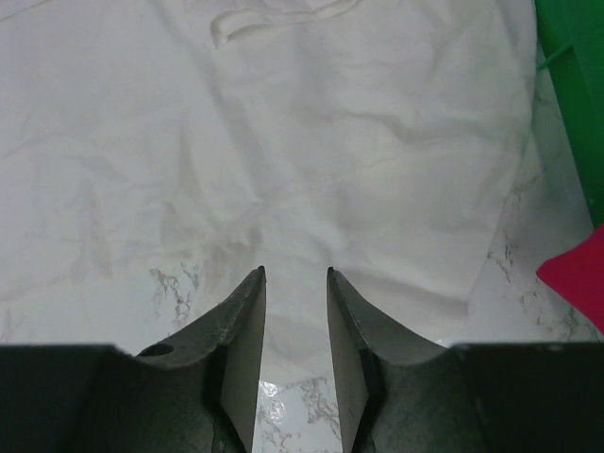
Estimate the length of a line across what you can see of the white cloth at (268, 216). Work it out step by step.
Real size ≈ 22.4 cm
Edge pixels: (268, 27), (268, 365)
Size in the image = 365 - 27 = 338 px
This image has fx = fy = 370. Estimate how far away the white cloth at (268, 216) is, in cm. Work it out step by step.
Depth = focal length · real size / size in the image = 370 · 22.4 / 338 = 24.5 cm
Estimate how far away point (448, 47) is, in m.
0.222
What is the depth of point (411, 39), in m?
0.225
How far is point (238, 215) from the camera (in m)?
0.247
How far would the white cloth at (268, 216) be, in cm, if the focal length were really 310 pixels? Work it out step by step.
Depth = focal length · real size / size in the image = 310 · 22.4 / 338 = 20.5 cm
